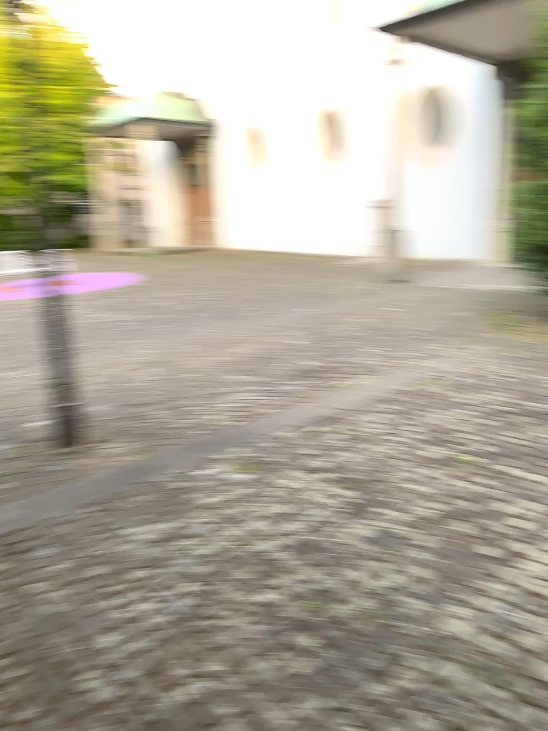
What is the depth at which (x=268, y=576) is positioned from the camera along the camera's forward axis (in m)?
2.54

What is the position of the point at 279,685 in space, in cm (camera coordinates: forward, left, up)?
(194, -1, -102)

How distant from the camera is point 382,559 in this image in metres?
2.61

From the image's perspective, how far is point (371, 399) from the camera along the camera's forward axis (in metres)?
4.78

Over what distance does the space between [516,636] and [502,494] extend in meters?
1.11

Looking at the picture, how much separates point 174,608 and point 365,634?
0.75 meters

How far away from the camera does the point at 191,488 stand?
136 inches

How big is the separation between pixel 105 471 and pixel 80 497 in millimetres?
378

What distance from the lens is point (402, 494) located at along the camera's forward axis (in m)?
3.20

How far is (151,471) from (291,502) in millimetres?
1011

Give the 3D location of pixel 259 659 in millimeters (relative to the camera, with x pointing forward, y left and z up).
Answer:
(2062, 52, -1004)

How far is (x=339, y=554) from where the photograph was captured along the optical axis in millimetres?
2674

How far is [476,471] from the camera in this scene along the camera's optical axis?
3.41m

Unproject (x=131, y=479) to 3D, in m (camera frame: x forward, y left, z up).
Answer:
(3.61, 0.85, -0.69)

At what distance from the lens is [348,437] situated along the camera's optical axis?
4066mm

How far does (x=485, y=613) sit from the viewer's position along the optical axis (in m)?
2.22

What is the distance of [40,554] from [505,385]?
3646 millimetres

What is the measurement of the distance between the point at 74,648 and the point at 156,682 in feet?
1.30
